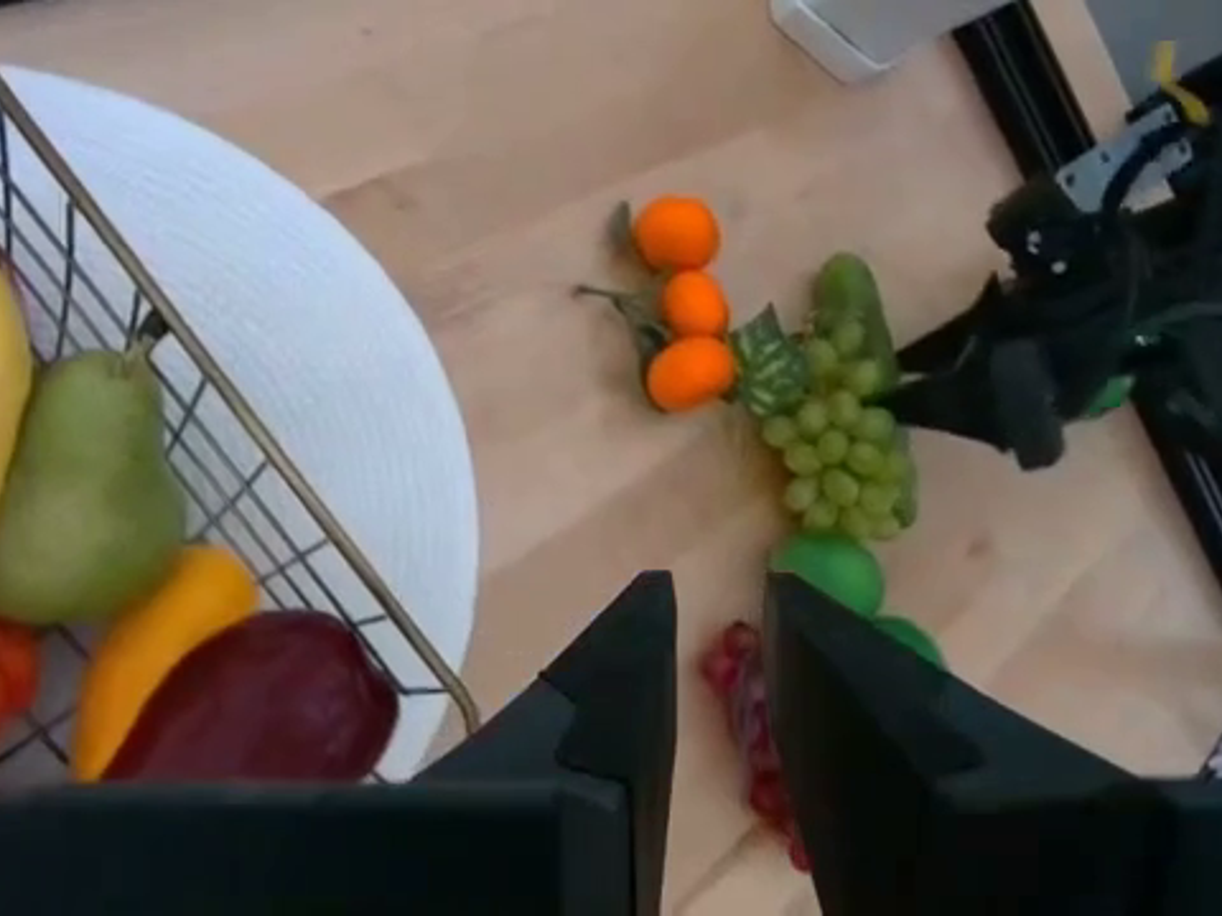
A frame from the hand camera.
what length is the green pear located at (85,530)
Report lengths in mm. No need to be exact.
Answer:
84
